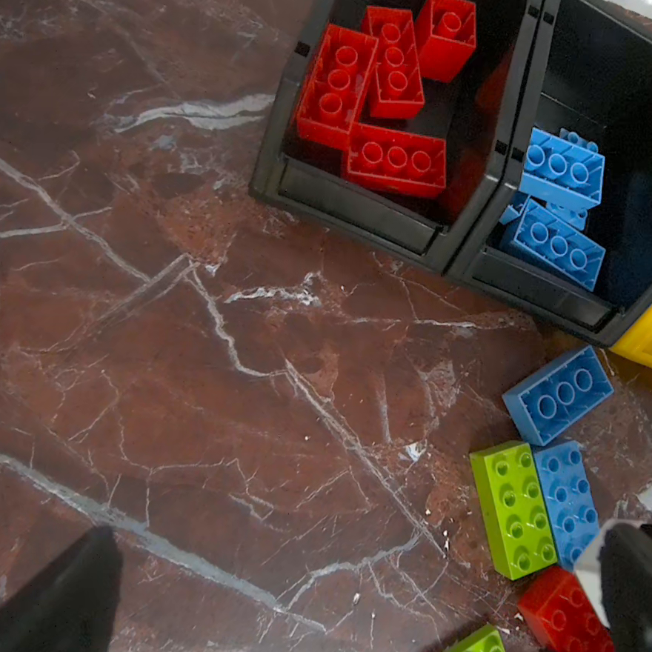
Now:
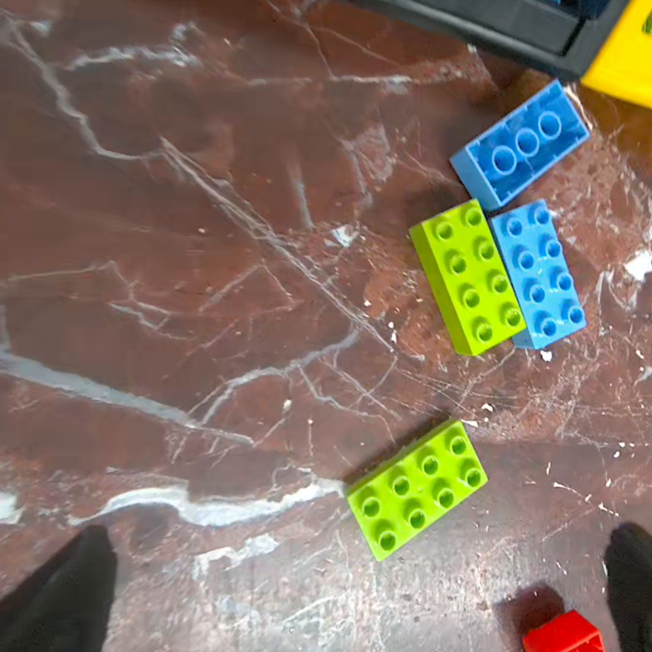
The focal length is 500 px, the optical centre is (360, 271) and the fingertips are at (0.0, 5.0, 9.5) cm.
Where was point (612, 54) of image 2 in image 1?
[636, 336]
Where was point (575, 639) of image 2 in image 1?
out of view
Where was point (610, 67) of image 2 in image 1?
[634, 344]
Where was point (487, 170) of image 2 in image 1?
[533, 412]
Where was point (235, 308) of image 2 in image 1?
[324, 507]
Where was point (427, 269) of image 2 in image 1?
[480, 491]
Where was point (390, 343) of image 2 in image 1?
[443, 549]
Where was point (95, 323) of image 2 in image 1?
[216, 511]
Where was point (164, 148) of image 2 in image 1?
[287, 369]
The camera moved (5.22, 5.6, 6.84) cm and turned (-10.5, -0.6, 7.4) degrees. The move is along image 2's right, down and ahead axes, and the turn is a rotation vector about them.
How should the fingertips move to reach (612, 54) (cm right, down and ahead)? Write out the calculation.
Same point in image 1: (636, 336)
Lens distortion: small, but non-square pixels can throw off triangulation
Estimated depth: about 24.0 cm
Right of the camera: about 12.1 cm
Down from the camera: about -9.8 cm
From the fingertips = (right, down, depth) - fingertips = (12.1, -9.8, 24.0) - (0.0, 5.0, 9.5) = (12.1, -14.8, 14.5) cm
Is that point where the fingertips would close? no
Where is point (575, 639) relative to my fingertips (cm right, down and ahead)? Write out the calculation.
Same point in image 1: out of view, so can't triangulate
Estimated depth: about 23.3 cm
Right of the camera: about 10.1 cm
Down from the camera: about 16.1 cm
From the fingertips = (right, down, depth) - fingertips = (10.1, 16.1, 23.3) - (0.0, 5.0, 9.5) = (10.1, 11.1, 13.8) cm
Is that point where the fingertips would close? no
